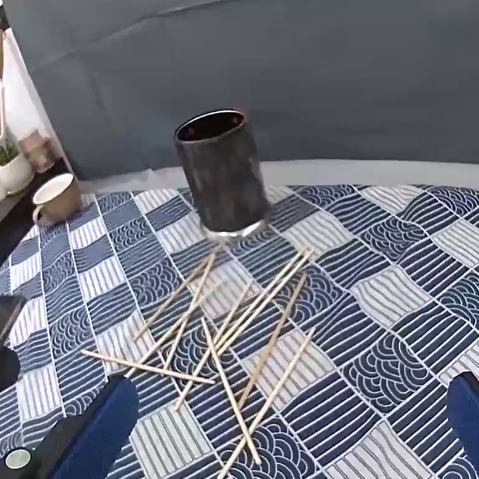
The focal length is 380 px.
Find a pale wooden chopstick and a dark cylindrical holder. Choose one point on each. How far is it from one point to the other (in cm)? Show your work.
Pale wooden chopstick: pixel (140, 366), depth: about 40.4 cm
Dark cylindrical holder: pixel (215, 145), depth: about 44.7 cm
Difference in the image plane: about 27.6 cm
Depth difference = 44.7 - 40.4 = 4.3 cm
Straight-line distance = sqrt(difference in the image plane^2 + depth difference^2) = sqrt(27.6^2 + 4.3^2) = 27.9 cm
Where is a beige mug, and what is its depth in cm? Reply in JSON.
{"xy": [58, 199], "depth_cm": 64.0}
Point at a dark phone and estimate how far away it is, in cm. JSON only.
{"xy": [3, 316], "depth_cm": 49.5}
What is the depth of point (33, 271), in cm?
58.0
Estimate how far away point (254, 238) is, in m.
0.544
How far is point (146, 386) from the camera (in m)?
0.393
